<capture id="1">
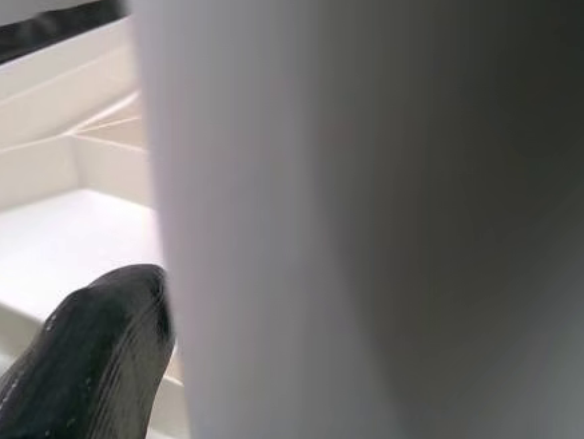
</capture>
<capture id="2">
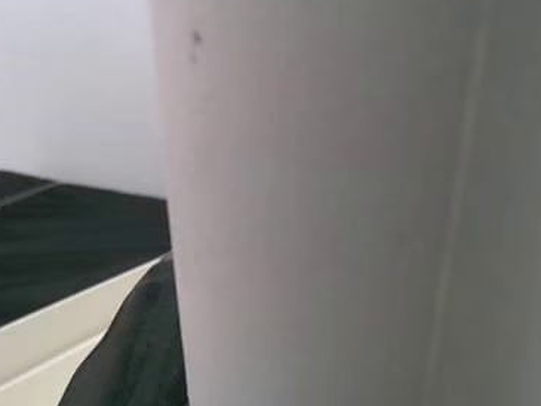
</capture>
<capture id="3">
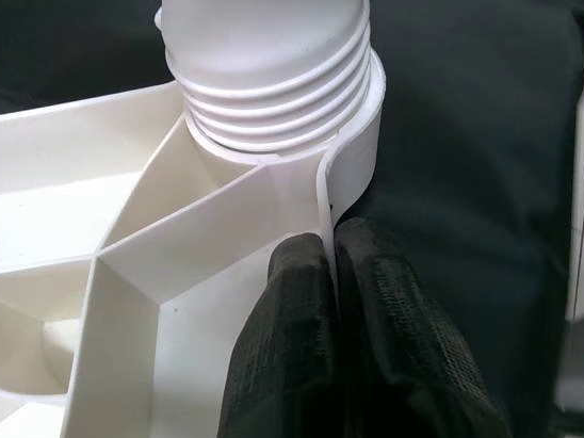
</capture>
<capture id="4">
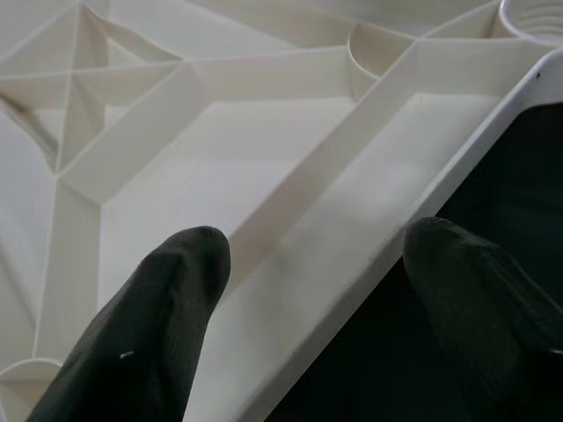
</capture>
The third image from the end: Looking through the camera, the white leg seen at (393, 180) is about 4.7 centimetres away.
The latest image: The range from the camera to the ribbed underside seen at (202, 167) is 18.3 centimetres.
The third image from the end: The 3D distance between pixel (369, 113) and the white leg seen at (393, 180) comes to 0.6 centimetres.
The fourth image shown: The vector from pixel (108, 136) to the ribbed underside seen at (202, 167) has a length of 5.4 centimetres.
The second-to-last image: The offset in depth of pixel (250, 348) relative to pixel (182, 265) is -6.8 centimetres.
